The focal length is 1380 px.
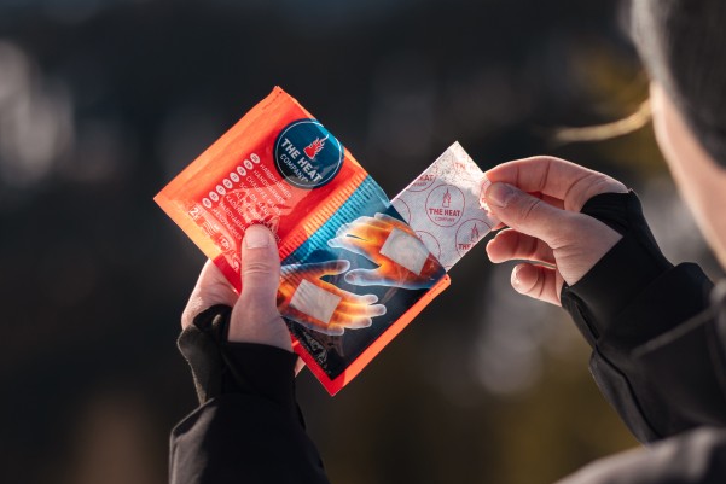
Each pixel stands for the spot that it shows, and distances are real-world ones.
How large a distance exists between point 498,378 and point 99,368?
12.5 metres

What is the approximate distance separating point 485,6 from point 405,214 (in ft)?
154

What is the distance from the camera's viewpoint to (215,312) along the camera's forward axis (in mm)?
1227

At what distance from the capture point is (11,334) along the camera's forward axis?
3746 cm

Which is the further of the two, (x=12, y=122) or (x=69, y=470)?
(x=12, y=122)

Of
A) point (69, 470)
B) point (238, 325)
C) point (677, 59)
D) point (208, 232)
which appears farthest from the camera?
point (69, 470)

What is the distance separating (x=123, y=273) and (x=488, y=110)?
11.7 meters

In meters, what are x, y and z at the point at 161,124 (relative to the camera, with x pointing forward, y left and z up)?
(57.63, 8.41, 4.87)

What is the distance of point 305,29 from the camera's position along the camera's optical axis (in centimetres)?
5759

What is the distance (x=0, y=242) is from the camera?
4725 cm

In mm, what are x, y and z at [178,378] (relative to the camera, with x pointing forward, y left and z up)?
(29431, 3952, -2920)

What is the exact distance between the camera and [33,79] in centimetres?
5784

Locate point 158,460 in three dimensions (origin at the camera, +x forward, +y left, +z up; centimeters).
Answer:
(2729, 406, -434)

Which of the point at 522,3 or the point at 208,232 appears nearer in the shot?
the point at 208,232

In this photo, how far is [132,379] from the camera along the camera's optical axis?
34.8 metres

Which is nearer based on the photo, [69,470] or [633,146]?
[633,146]

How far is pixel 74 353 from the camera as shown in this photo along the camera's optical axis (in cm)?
3665

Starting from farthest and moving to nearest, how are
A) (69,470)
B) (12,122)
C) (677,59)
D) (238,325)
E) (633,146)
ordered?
(12,122) > (69,470) > (633,146) > (238,325) > (677,59)

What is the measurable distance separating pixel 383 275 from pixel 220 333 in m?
0.35

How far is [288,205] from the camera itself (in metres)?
1.47

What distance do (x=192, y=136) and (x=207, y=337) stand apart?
53.1 m

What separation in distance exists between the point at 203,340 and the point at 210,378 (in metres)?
0.04

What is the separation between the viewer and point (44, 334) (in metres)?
37.1
